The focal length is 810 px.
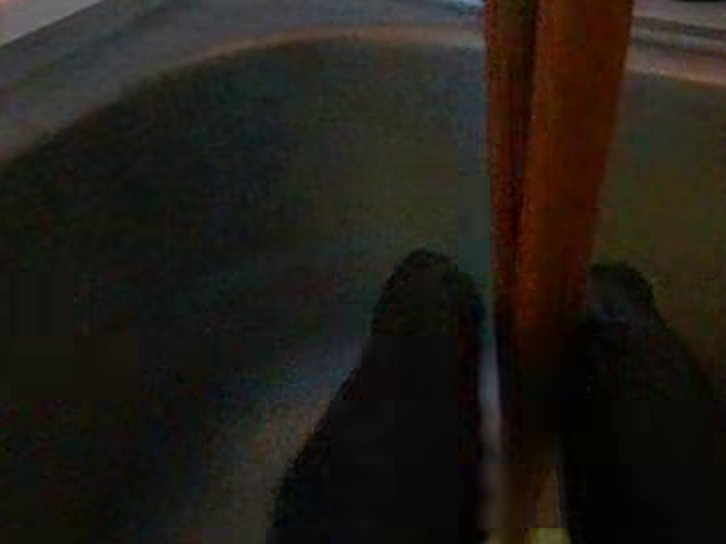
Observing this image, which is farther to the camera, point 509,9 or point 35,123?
point 35,123

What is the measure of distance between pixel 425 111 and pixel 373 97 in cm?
1.9

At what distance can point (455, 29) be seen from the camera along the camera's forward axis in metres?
0.275

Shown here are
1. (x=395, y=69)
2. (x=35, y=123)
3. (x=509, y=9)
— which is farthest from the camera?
(x=395, y=69)

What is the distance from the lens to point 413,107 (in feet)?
0.917

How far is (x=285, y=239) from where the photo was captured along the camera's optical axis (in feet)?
0.915

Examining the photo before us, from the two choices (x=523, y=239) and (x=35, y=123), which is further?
(x=35, y=123)

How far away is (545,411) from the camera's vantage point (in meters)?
0.085

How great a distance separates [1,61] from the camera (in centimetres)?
22.2

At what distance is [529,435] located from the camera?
87 mm

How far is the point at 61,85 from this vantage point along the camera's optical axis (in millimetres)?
215

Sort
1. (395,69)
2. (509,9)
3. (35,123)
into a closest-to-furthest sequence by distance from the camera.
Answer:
(509,9) → (35,123) → (395,69)

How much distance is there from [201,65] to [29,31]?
56 millimetres

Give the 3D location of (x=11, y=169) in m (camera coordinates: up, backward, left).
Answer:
(0.023, -0.185, 0.077)

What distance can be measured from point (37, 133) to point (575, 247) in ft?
0.516

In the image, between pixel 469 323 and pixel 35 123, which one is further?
pixel 35 123

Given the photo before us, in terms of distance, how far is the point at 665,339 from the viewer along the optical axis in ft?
0.248

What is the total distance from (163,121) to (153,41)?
36 millimetres

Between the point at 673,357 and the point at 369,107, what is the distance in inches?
8.62

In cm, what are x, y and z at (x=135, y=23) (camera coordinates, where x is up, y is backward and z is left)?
(7.9, -25.7, 7.1)

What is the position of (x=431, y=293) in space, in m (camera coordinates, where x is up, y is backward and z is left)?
(-0.002, -0.085, -0.007)

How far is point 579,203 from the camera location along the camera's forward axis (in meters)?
0.068
